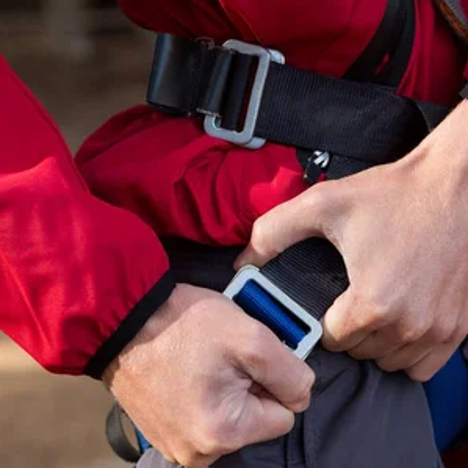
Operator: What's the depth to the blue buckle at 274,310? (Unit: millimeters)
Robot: 961 mm
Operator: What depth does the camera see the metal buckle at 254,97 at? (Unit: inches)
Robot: 38.5 in
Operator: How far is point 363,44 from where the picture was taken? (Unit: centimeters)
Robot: 99.3 cm
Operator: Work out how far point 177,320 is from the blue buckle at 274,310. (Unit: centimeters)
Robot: 5.9 cm
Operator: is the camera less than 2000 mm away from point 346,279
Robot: yep
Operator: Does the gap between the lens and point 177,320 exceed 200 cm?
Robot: nope
